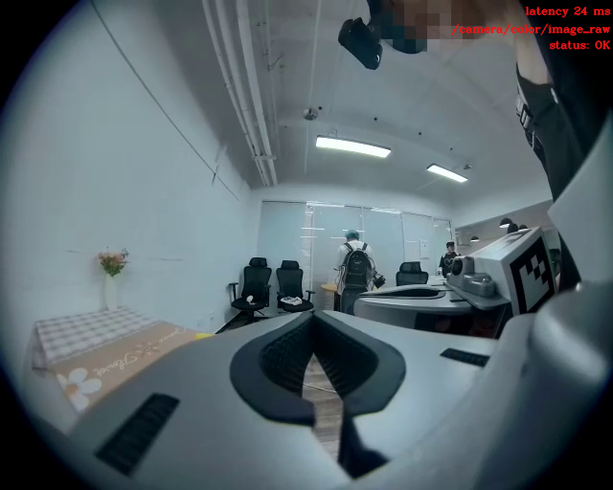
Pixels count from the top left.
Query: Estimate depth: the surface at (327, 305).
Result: Estimated at 2.62 m.
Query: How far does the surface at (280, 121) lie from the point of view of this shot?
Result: I'd say 1.99 m.
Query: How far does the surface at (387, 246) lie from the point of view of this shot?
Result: 2.83 m, roughly.
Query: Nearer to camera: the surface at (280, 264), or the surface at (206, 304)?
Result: It's the surface at (206, 304).
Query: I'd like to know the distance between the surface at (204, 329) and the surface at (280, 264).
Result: Best guess: 1.60 m.
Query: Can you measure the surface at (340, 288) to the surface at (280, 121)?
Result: Around 2.72 m.
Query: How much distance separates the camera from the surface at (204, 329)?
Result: Close to 1.28 m.
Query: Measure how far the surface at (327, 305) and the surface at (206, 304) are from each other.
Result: My estimate is 2.00 m.
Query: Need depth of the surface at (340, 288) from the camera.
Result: Estimated at 1.57 m.
